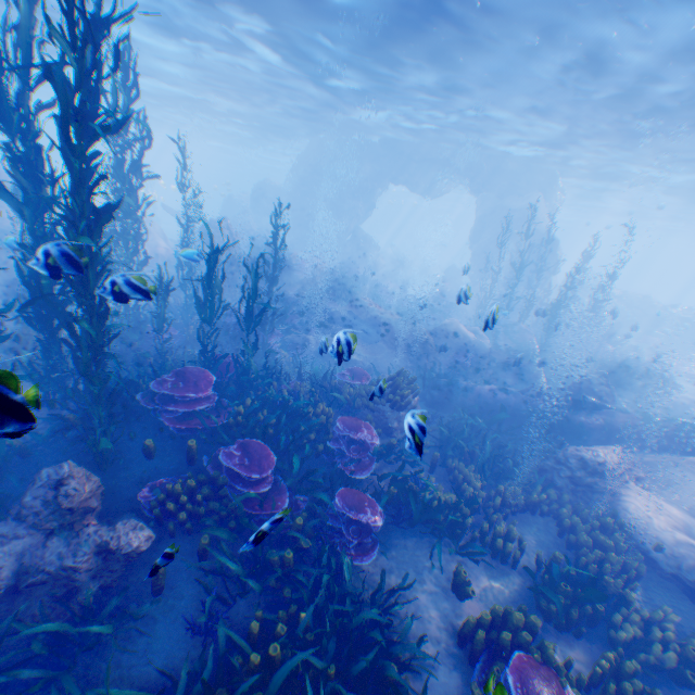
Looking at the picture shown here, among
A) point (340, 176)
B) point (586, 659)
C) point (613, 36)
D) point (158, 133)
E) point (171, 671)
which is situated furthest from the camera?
point (158, 133)

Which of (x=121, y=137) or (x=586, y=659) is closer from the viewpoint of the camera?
(x=586, y=659)

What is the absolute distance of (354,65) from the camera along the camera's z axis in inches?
653

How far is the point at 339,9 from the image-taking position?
1237cm

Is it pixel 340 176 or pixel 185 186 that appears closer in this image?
pixel 185 186

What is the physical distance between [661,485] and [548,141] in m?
21.4

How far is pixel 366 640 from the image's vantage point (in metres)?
5.20

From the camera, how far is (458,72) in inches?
603

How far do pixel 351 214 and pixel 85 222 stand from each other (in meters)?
30.8

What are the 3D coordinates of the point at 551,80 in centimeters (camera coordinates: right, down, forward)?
(854, -1118, 1458)

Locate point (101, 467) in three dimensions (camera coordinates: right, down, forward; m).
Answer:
(-4.56, 2.22, 6.44)

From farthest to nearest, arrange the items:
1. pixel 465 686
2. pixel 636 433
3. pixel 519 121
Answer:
pixel 519 121, pixel 636 433, pixel 465 686

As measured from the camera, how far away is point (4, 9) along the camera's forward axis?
17594 millimetres

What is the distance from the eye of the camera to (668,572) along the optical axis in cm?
706

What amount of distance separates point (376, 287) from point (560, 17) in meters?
17.2

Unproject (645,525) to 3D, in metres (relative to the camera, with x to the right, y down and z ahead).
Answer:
(6.70, 3.99, 7.81)

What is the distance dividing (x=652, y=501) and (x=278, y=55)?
2277cm

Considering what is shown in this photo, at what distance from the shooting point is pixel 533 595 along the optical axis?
6215 millimetres

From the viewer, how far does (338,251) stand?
115ft

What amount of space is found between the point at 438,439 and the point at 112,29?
81.9 feet

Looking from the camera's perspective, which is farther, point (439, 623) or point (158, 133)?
point (158, 133)

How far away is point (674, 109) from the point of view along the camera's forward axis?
15.0 metres

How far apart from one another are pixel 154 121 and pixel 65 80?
154 ft
